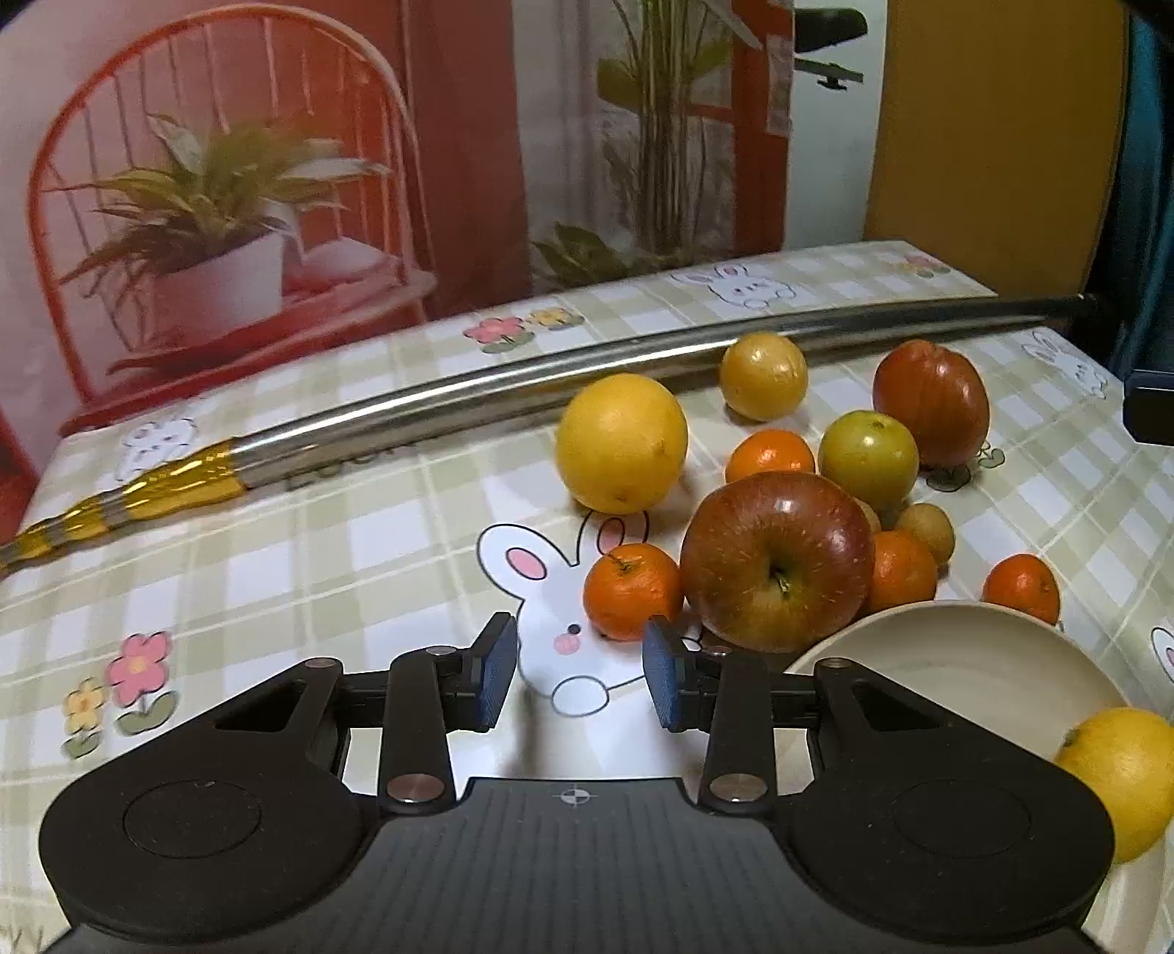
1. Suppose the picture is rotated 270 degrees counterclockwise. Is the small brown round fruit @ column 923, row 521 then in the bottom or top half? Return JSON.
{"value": "bottom"}
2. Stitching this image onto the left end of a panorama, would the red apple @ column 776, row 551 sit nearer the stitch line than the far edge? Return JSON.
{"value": "yes"}
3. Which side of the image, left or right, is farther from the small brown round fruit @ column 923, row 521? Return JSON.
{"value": "left"}
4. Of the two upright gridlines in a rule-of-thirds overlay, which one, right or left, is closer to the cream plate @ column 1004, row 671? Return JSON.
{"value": "right"}
